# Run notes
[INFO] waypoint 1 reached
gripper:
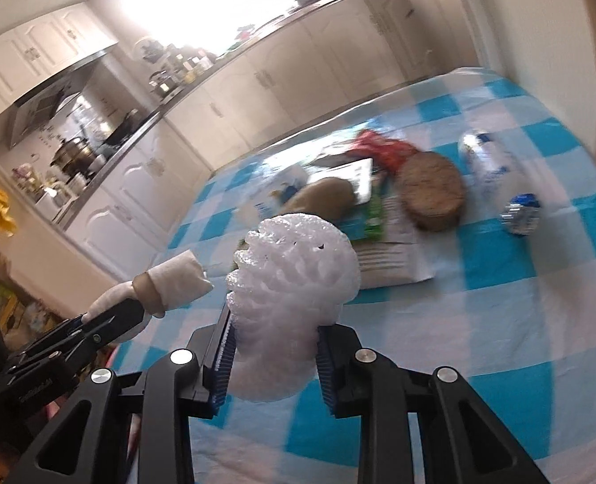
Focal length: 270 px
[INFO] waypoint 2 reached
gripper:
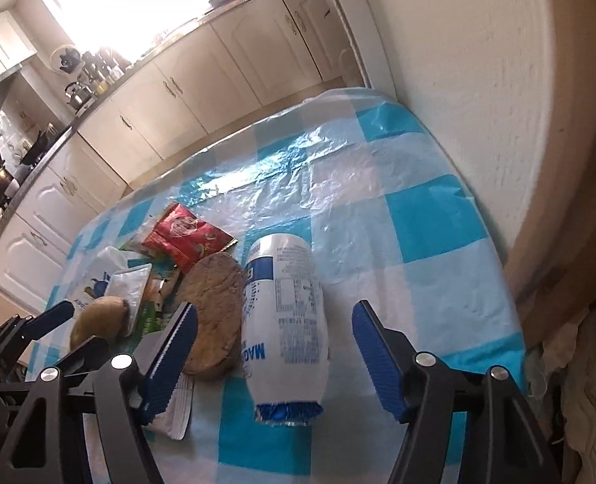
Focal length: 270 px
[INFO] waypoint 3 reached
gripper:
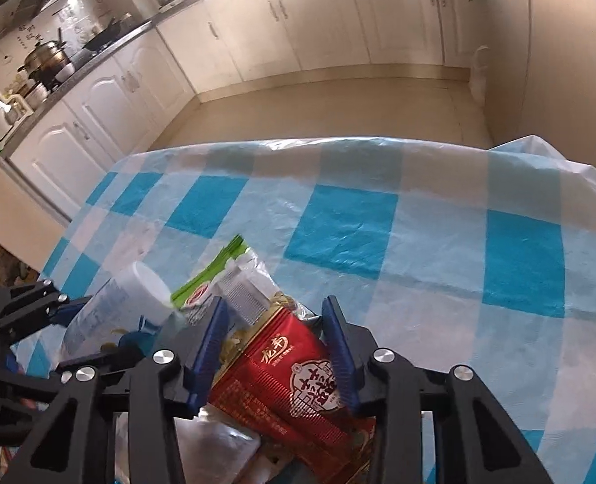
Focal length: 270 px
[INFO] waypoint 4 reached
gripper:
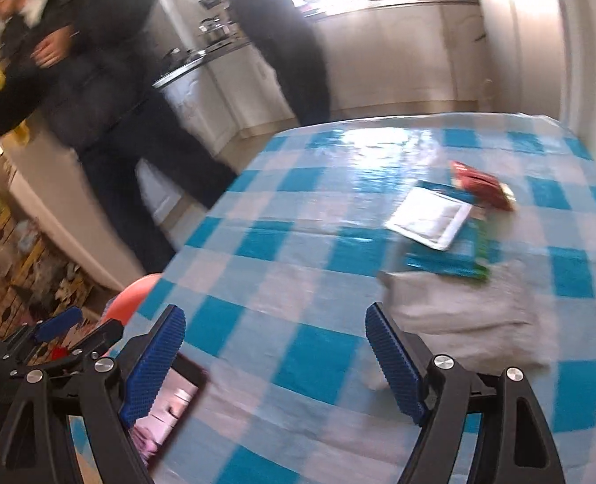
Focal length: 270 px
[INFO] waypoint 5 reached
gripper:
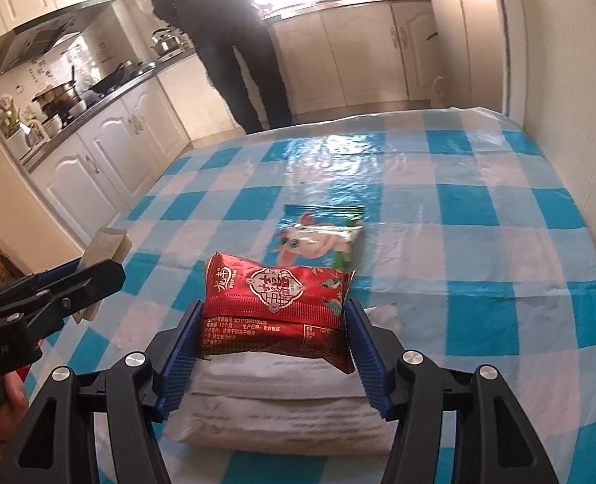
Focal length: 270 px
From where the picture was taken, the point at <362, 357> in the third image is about 8 cm away.
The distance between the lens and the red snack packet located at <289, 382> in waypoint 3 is 9 cm.
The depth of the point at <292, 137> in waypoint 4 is 48 cm.
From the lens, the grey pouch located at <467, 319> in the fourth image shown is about 16 cm away.
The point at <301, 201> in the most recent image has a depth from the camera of 28 cm.
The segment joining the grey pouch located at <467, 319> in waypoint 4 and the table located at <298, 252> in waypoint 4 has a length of 17 cm.
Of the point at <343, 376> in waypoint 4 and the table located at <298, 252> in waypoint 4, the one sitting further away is the table located at <298, 252> in waypoint 4.
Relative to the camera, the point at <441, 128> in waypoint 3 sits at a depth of 96 cm.
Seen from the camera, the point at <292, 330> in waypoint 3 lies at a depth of 10 cm.
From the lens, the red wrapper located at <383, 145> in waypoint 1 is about 26 cm away.
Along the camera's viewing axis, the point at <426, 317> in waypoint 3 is 12 cm out.
